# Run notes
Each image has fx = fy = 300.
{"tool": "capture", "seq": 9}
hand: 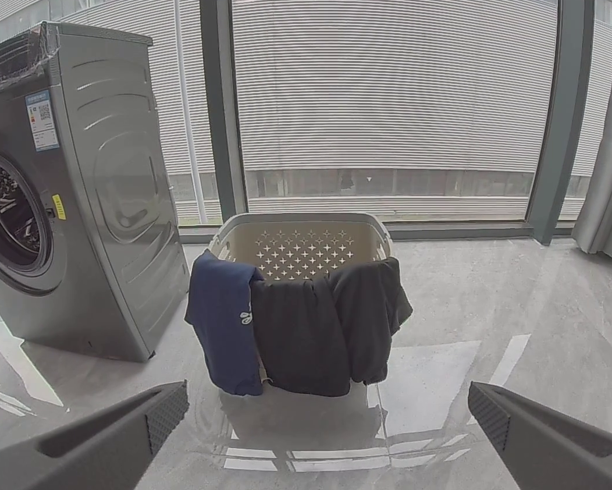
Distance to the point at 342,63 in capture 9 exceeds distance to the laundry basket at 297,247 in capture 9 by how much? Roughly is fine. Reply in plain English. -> Approximately 266 millimeters.
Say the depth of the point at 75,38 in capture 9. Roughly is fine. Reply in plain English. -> It's roughly 432 millimeters from the lens.
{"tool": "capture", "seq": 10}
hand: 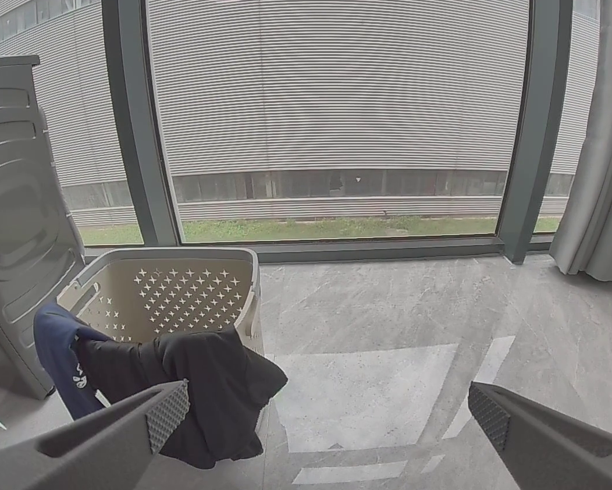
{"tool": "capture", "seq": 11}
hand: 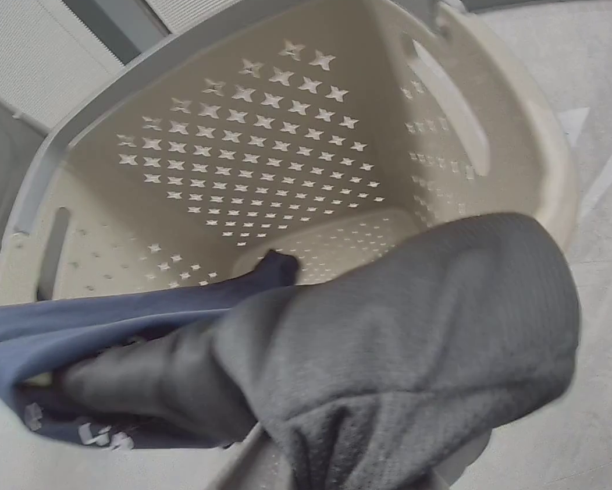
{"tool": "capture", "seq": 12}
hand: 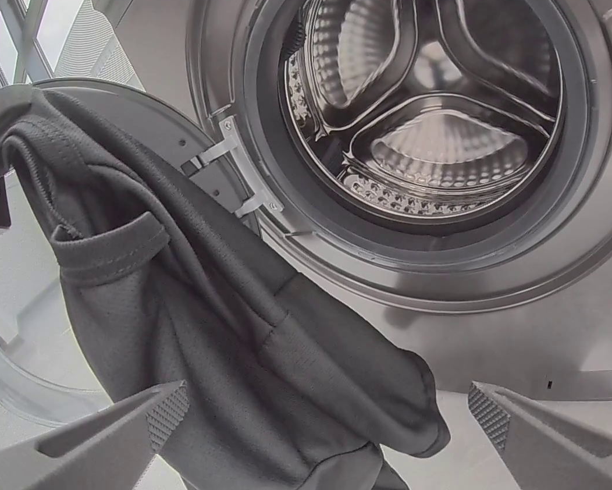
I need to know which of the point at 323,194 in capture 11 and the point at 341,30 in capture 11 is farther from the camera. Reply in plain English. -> It's the point at 323,194 in capture 11.
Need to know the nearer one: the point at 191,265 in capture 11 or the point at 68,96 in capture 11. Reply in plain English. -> I'd say the point at 191,265 in capture 11.
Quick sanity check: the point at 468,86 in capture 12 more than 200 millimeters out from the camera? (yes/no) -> Yes
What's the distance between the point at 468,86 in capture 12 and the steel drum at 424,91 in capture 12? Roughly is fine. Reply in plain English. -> They're about 74 millimeters apart.
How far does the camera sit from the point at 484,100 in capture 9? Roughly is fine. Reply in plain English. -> 1102 millimeters, roughly.
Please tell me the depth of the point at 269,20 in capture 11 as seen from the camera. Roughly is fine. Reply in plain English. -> Somewhere near 206 millimeters.
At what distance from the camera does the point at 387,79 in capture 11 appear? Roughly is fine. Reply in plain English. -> Roughly 226 millimeters.
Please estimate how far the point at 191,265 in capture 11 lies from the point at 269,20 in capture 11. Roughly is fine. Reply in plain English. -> Somewhere around 341 millimeters.
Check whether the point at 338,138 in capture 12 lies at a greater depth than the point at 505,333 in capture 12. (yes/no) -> Yes
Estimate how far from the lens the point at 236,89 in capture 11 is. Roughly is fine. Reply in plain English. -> Approximately 264 millimeters.
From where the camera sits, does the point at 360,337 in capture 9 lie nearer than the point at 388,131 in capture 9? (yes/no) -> Yes
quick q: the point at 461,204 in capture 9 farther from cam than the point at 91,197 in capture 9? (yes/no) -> Yes
